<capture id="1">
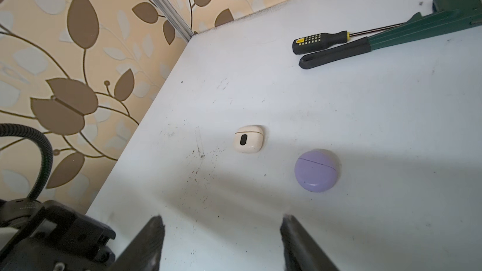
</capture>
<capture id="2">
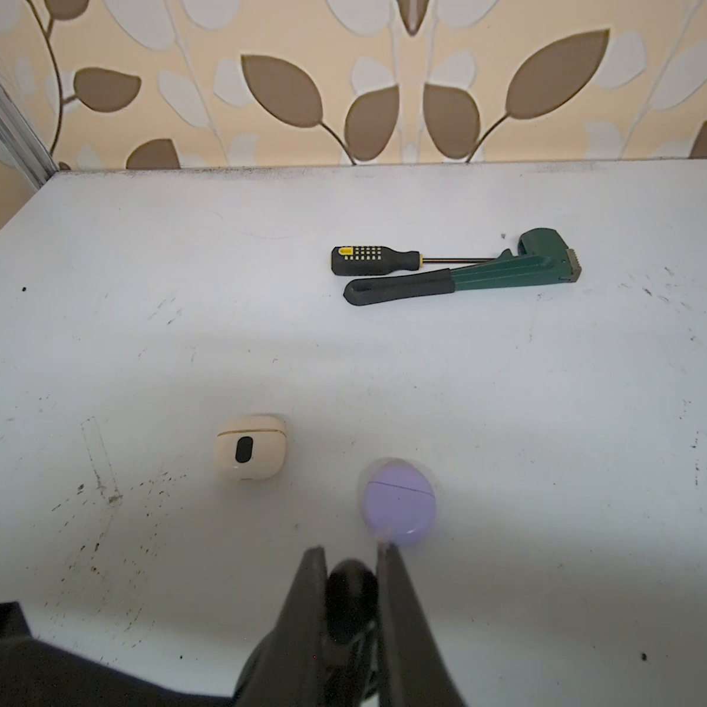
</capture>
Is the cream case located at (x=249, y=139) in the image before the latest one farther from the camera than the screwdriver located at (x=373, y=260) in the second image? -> Nope.
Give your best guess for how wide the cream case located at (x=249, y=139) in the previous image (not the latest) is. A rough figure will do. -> ~5cm.
